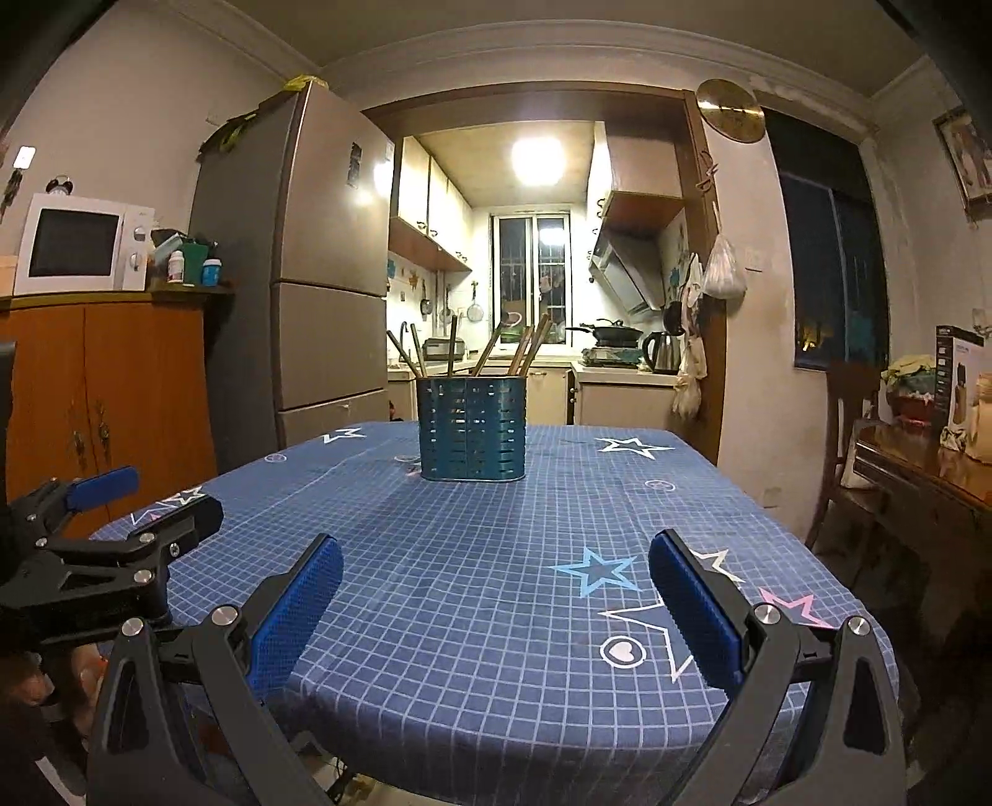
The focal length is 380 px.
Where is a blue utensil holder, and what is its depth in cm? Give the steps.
Pixel: (473, 421)
Edge pixels: (420, 428), (525, 428)
Apparent size = 525 - 420 = 105 px
Real size ≈ 14.2 cm
Depth = focal length * real size / apparent size = 380 * 14.2 / 105 = 51.4 cm
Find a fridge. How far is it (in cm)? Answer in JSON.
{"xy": [294, 208], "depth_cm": 82.6}
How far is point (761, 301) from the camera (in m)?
1.201
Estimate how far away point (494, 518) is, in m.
0.396
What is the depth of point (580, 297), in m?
3.451
